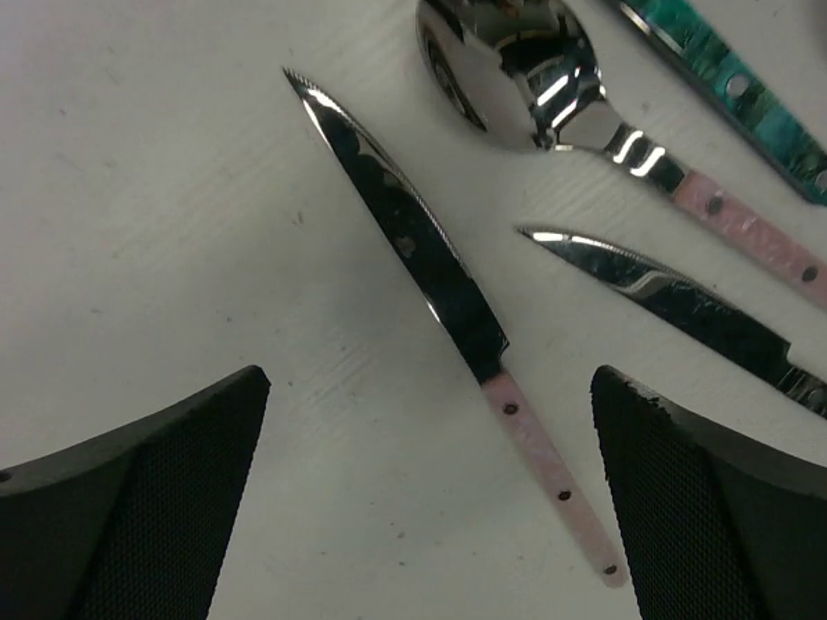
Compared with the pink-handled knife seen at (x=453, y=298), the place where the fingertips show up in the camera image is lower.
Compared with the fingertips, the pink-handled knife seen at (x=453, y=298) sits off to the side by 0.9cm right.
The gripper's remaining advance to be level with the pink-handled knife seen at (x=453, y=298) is 4.7cm.
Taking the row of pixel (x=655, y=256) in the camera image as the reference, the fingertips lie below it.
